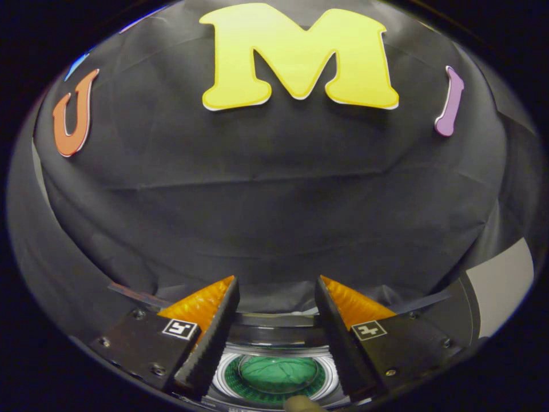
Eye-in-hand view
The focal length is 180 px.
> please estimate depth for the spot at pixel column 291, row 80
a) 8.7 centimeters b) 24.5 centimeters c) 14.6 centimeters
b
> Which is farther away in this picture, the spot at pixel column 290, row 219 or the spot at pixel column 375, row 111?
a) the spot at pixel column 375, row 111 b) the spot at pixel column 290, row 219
b
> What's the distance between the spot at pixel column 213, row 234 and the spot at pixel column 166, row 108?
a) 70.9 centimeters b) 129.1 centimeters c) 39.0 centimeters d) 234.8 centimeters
c
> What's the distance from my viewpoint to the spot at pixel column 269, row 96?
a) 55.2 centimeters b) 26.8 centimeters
b
